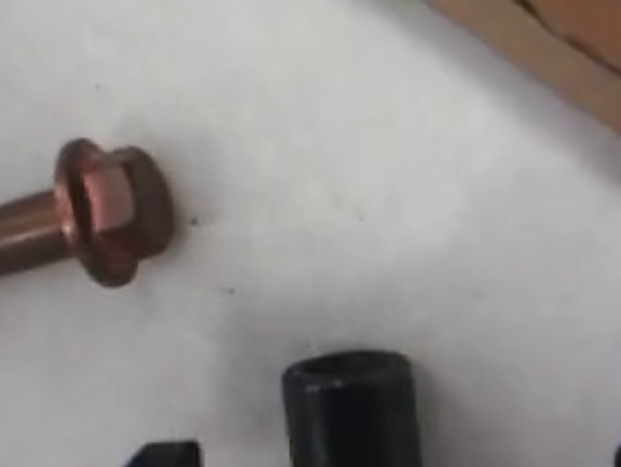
Q1. Range to point x=339, y=254, in centimeters?
A1. 15.2 centimeters.

Q2. Can you tell how far point x=314, y=361 is from the camera, in centimeters?
A2. 14.9 centimeters.

Q3. What's the distance from my viewpoint to point x=114, y=356, in centimeters?
A3. 15.6 centimeters.

Q4. camera to point x=308, y=192 distance pls
Use centimeters.
A4. 15.1 centimeters.

